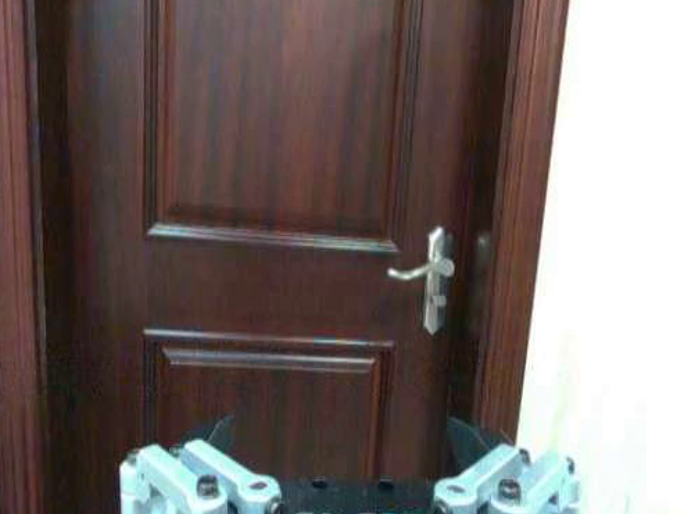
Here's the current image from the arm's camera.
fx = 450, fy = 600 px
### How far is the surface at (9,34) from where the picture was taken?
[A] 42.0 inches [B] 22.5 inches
[B] 22.5 inches

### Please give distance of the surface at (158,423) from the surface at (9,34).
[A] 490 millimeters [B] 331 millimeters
[A] 490 millimeters

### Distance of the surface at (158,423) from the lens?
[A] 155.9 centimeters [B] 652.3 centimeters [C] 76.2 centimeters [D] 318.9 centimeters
[C] 76.2 centimeters

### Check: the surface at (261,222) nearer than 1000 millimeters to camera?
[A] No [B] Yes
[B] Yes

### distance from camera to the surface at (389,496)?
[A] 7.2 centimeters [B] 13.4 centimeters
[B] 13.4 centimeters

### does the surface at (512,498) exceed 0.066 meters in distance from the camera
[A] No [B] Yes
[B] Yes

